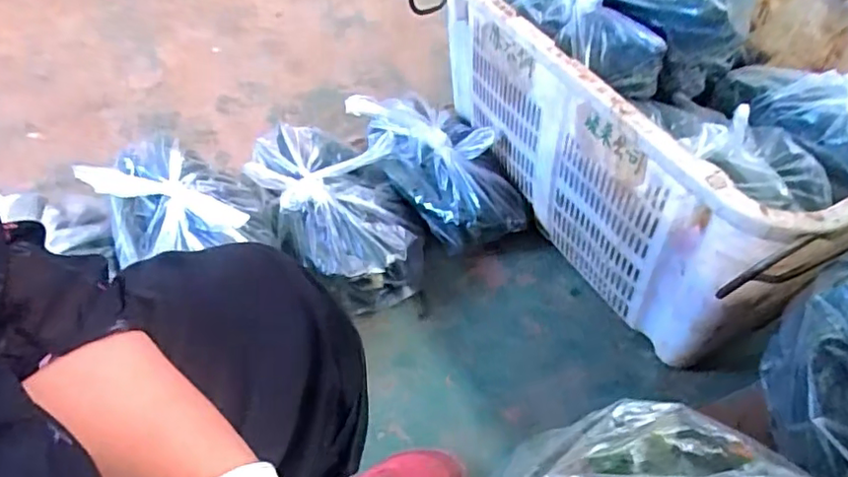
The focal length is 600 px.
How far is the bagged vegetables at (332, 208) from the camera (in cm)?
94.8
